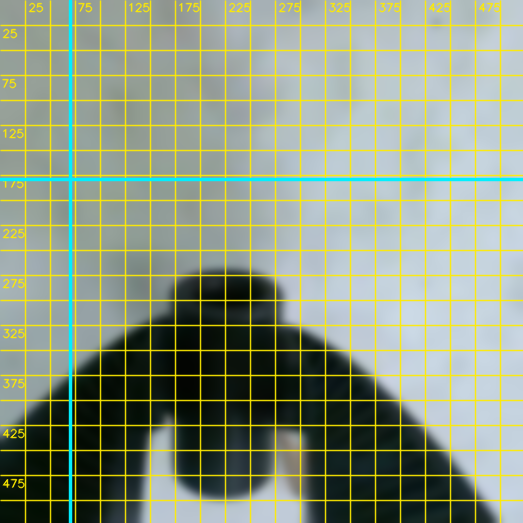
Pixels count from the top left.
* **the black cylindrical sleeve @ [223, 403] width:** 0.8 inches
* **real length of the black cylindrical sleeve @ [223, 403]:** 1.7 inches
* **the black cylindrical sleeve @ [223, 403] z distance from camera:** 4.8 inches
